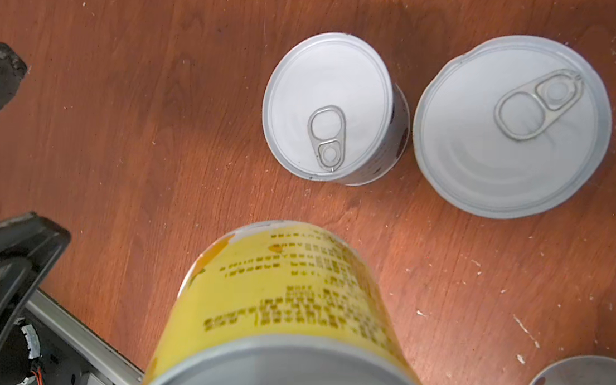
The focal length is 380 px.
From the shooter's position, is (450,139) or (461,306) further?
(461,306)

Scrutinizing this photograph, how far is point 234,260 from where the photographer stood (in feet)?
0.334

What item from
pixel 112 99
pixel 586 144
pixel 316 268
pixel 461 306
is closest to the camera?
pixel 316 268

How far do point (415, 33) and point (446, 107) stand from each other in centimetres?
8.9

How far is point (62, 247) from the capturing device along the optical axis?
0.118 meters

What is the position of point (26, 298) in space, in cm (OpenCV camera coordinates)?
(-9.6, 3.4, 12.1)

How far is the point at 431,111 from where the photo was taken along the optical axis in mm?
184

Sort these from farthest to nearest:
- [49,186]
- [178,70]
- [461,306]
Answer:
[49,186], [178,70], [461,306]

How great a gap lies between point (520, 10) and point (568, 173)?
11.0 cm

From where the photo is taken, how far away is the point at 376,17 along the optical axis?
260 mm

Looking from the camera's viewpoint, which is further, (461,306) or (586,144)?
(461,306)

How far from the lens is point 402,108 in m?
0.222

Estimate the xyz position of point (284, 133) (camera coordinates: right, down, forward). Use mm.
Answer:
(-15, -32, 217)

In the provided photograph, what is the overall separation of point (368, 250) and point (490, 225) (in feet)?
0.246

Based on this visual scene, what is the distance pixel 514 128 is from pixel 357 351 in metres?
0.141

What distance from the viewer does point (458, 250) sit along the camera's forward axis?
0.771 ft

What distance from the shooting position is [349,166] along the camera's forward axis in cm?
20.1

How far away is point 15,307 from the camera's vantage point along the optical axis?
0.119 m

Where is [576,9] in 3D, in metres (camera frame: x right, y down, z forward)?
(0.144, -0.093, 0.216)

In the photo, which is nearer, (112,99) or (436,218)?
(436,218)

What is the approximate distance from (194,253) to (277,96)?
16.3 cm

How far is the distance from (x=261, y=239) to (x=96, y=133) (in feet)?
1.118

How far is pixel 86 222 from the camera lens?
1.241 ft
